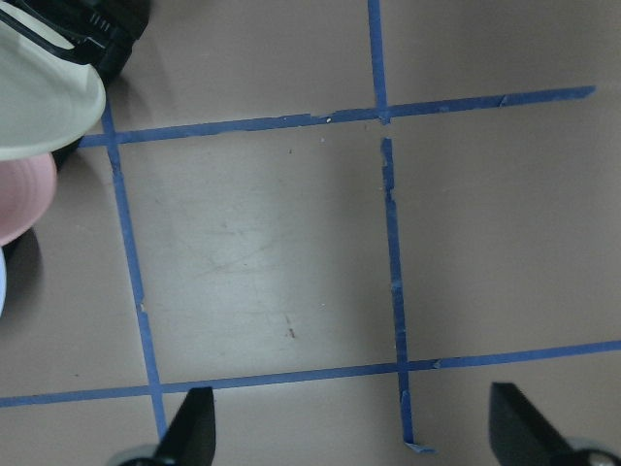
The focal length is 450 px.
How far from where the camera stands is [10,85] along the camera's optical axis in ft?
1.076

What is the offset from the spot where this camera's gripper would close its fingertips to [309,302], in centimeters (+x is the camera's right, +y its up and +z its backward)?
(-1.7, -0.8, -26.3)

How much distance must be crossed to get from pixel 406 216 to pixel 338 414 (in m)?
0.206

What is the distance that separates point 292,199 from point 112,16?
0.661 feet

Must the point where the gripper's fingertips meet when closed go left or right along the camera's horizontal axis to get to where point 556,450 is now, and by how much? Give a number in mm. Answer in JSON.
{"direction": "right", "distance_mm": 47}

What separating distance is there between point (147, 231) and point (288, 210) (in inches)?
5.17

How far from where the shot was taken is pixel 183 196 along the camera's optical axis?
1.330ft

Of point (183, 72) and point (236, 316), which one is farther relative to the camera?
point (236, 316)

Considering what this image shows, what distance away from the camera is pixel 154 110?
39.2 centimetres

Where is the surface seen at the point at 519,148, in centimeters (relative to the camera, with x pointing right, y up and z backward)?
(18.3, 7.5, -40.2)

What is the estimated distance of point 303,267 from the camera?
1.371 feet

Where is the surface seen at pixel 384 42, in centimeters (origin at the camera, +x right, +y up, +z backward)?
(6.0, 16.3, -38.5)

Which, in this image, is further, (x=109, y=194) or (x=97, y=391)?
(x=97, y=391)

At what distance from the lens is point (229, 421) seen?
1.457 ft

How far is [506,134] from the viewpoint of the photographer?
15.72 inches

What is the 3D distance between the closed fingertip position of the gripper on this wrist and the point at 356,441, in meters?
0.327

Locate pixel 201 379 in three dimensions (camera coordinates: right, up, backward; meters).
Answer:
(-0.110, -0.143, -0.436)

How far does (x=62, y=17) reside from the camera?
0.324 m

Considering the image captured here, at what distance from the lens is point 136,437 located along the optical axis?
1.468 ft

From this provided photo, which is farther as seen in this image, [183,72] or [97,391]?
[97,391]

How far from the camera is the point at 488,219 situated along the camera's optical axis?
41.3 cm

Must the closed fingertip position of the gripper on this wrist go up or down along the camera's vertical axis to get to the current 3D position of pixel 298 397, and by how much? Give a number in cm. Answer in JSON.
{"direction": "down", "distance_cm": 10.4}

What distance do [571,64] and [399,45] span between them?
0.152 metres

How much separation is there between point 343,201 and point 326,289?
0.085 metres

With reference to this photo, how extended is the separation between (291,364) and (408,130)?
9.64 inches
